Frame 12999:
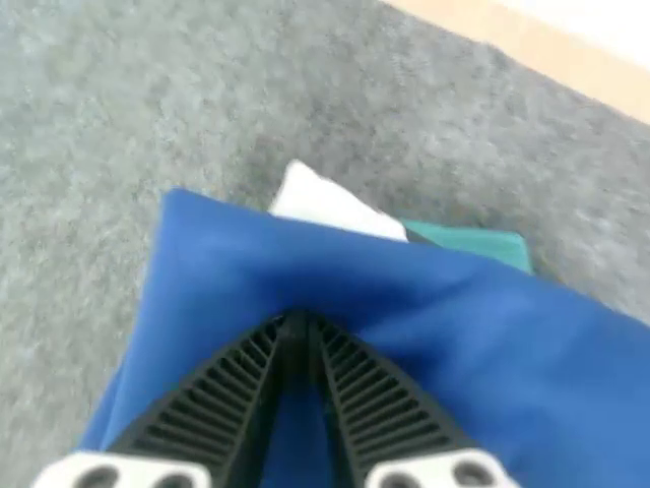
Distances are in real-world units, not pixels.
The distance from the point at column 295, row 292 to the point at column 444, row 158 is 0.115 meters.
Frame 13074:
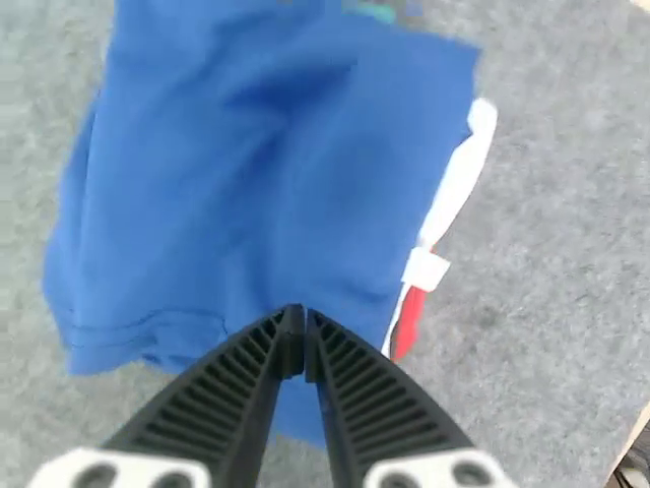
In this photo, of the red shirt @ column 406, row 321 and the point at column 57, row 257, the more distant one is the red shirt @ column 406, row 321.
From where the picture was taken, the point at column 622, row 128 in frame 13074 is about 0.252 meters away.
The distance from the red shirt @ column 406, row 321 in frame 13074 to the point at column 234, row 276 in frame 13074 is 0.084 meters.
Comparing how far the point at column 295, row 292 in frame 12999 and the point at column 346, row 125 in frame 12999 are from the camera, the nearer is the point at column 295, row 292 in frame 12999.
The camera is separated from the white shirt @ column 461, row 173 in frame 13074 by 0.184 meters.
